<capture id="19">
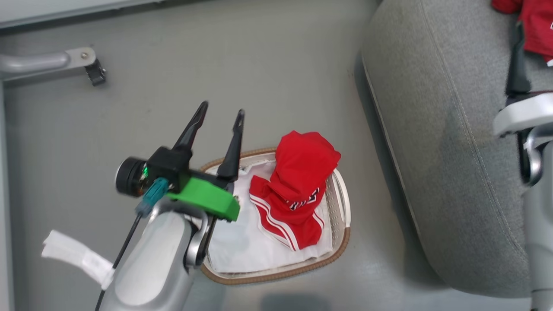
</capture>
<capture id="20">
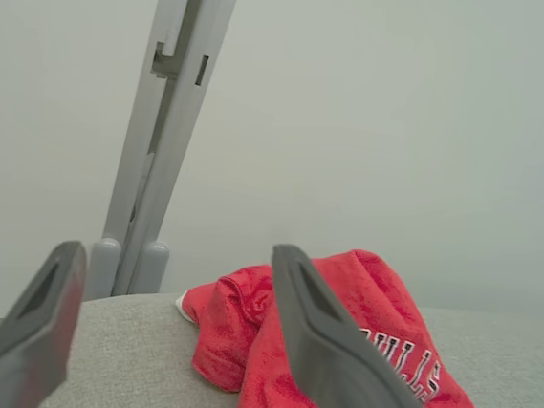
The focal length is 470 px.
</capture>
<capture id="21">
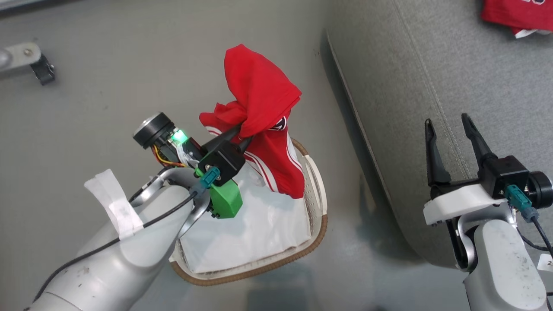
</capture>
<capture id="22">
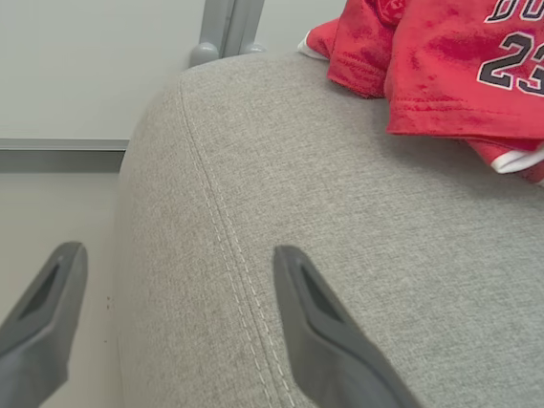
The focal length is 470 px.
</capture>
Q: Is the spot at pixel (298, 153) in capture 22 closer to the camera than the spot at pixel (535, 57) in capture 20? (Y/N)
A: Y
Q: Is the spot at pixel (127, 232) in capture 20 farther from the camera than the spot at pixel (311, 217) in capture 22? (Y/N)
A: Y
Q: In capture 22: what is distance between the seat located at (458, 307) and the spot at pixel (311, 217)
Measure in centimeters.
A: 7.5
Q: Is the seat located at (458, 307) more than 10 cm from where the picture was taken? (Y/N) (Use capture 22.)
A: Y
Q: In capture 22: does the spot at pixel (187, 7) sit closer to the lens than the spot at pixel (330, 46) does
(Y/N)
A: N
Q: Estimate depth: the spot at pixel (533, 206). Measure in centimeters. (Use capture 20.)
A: 90.8
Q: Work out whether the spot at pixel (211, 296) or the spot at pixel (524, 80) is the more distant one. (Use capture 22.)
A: spot at pixel (524, 80)
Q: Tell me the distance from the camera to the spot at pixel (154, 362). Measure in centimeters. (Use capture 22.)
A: 24.9
